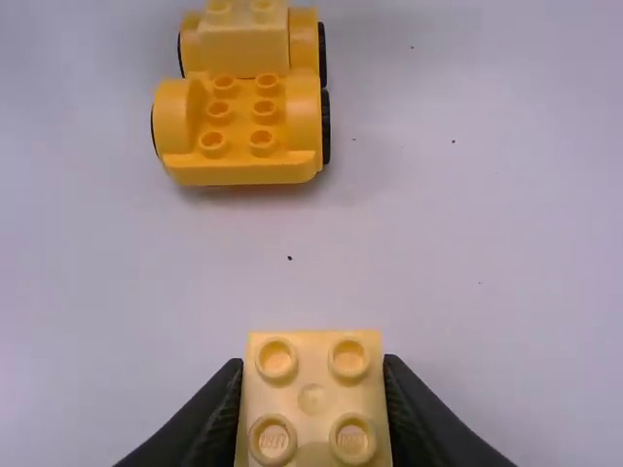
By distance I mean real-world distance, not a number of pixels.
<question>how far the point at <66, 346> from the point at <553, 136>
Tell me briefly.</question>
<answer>Best guess: 19.5 cm.</answer>
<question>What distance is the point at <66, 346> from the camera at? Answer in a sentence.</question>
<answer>It's roughly 11.4 cm from the lens.</answer>
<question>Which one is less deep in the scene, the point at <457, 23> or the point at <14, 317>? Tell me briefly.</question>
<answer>The point at <14, 317>.</answer>
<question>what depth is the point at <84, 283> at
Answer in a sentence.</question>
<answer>I'd estimate 12.6 cm.</answer>
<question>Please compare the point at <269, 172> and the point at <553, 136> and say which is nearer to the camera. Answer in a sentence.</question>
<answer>The closer one is the point at <269, 172>.</answer>
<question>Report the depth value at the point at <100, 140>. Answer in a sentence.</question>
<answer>It's about 16.5 cm away.</answer>
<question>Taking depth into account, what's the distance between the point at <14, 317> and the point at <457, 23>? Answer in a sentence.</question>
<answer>They're about 24.4 cm apart.</answer>
